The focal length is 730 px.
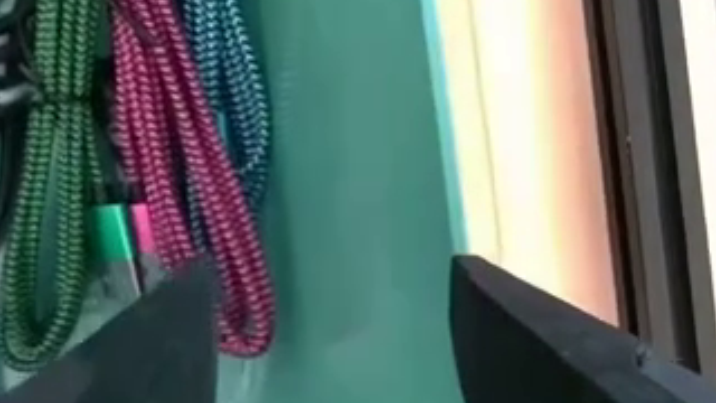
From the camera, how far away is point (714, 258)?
8.92 inches

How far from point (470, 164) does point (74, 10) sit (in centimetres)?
12.5

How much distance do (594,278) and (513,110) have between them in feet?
0.19

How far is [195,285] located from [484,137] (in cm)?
15.4

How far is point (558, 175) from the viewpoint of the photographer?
232mm

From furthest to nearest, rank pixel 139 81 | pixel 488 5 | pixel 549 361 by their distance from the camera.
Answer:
pixel 488 5 > pixel 139 81 > pixel 549 361

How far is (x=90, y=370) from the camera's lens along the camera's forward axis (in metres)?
0.07

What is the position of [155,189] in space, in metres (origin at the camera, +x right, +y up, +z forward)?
(-0.050, 0.003, 0.176)

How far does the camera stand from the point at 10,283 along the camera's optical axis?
0.598 ft

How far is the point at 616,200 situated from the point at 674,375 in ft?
0.55

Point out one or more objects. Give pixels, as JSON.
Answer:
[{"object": "braided green cable", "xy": [61, 43]}]

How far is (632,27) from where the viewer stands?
0.23 meters

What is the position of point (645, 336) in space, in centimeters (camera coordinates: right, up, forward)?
(8.6, -4.1, 23.5)

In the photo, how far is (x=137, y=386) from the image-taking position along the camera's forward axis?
65 millimetres

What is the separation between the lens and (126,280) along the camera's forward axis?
18.4 cm

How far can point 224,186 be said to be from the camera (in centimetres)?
17.4

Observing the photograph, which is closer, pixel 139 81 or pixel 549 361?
pixel 549 361

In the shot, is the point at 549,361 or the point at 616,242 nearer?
the point at 549,361
